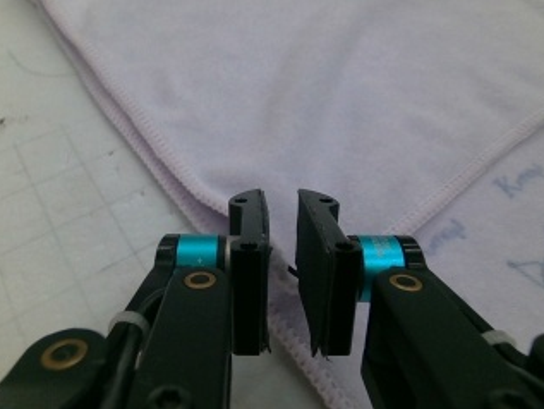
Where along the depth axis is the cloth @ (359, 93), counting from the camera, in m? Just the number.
0.190
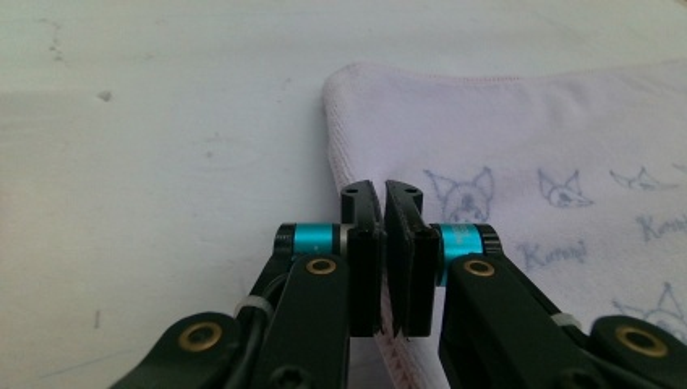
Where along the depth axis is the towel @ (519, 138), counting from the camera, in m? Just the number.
0.188
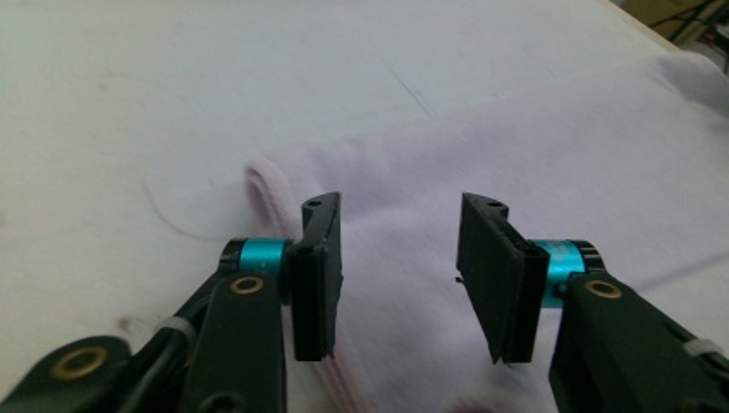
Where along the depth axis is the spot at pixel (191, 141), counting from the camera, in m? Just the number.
0.159
